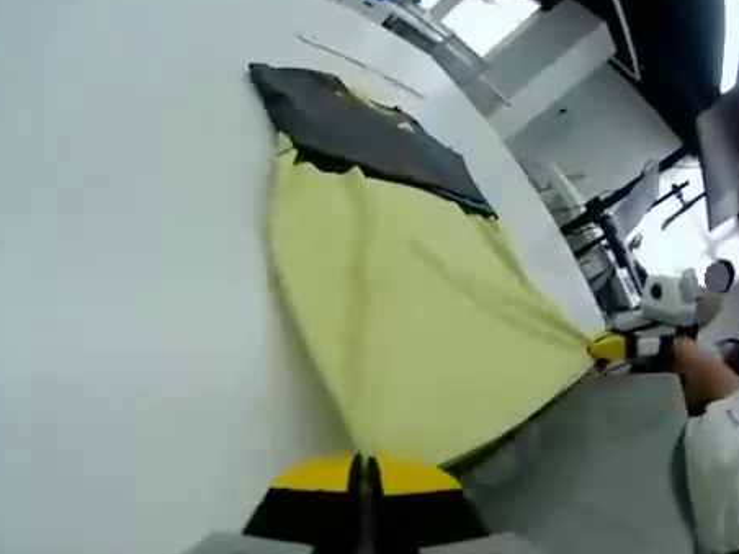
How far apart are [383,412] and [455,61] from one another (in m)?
2.99

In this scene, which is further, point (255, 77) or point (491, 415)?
point (255, 77)

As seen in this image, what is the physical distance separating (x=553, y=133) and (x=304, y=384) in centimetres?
553.7

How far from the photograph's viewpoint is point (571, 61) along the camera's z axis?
3.26 meters

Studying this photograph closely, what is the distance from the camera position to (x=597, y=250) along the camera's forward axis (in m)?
1.88

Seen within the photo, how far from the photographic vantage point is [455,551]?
0.05 meters

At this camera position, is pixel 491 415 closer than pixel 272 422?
No

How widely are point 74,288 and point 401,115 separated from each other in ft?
1.48

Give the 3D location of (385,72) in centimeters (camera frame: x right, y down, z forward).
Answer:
(3.3, -40.5, 59.5)

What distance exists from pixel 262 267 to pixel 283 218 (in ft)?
0.13

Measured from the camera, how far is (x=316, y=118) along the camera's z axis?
0.30m

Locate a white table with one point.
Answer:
(35, 255)

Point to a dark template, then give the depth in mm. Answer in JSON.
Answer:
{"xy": [370, 131], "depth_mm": 353}

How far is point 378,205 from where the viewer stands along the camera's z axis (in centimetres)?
26.9

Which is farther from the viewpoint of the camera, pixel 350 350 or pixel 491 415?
pixel 491 415

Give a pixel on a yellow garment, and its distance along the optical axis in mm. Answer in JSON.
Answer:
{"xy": [394, 303], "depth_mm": 216}

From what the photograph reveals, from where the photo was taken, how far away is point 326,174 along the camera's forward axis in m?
0.27

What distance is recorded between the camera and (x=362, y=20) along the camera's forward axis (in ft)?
2.86

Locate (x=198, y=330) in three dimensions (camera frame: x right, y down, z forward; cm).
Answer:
(-8.3, 2.5, 15.2)

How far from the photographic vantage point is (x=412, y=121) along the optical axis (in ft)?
1.54
